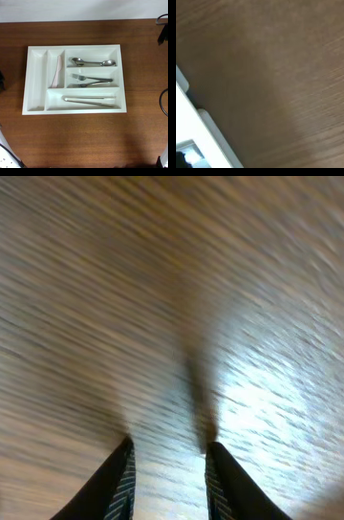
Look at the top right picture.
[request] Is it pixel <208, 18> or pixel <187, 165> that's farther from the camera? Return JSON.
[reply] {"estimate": "pixel <208, 18>"}
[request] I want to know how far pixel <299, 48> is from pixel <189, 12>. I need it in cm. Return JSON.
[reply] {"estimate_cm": 11}
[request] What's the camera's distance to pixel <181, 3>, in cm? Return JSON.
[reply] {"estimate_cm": 35}
